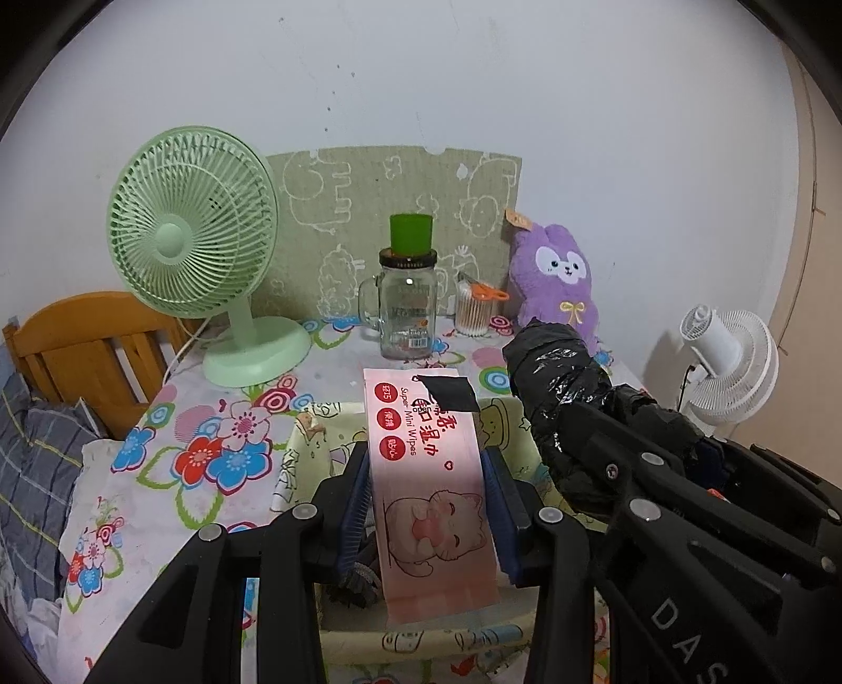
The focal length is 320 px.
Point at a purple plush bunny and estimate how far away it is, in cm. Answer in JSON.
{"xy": [551, 271], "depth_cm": 43.1}
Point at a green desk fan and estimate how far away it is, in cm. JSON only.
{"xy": [194, 202], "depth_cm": 20.8}
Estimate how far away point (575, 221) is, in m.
0.485
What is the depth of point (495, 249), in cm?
50.7
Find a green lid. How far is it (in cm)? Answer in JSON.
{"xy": [410, 231], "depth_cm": 35.3}
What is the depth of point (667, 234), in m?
0.504
